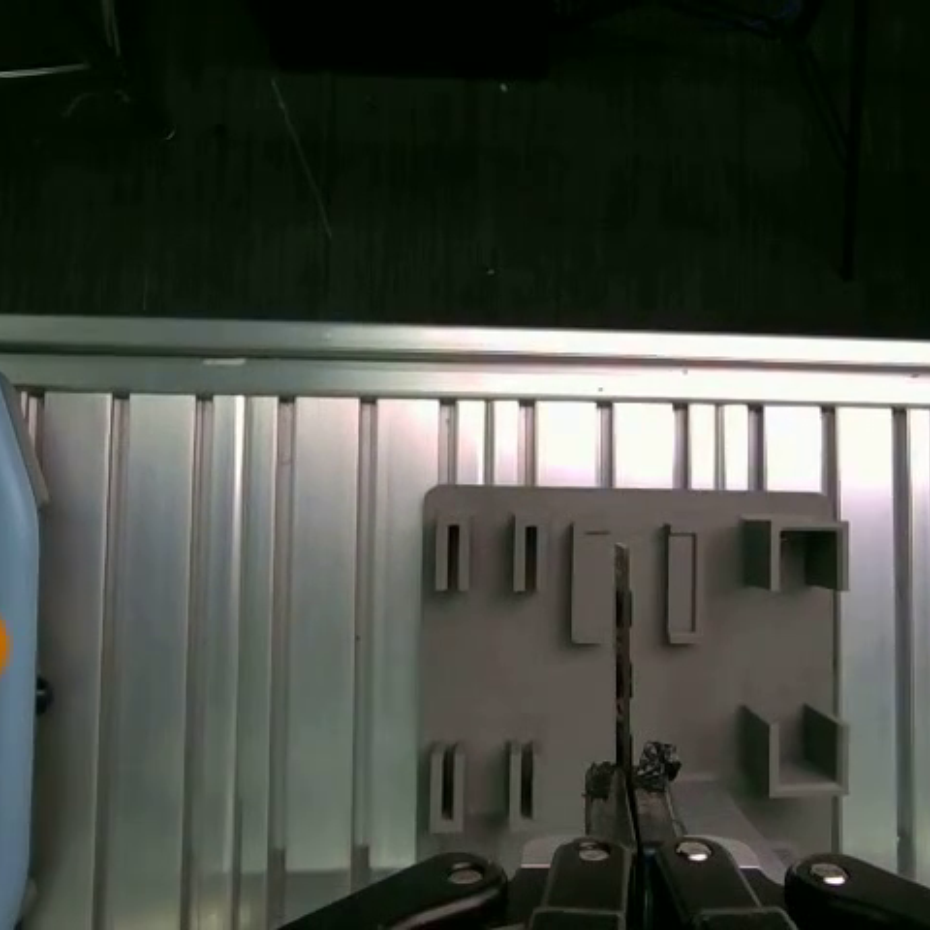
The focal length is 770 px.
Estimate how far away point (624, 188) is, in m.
1.22
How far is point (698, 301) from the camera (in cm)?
121.5
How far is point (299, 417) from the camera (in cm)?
37.7
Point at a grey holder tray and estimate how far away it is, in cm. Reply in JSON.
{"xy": [737, 572], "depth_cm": 38.8}
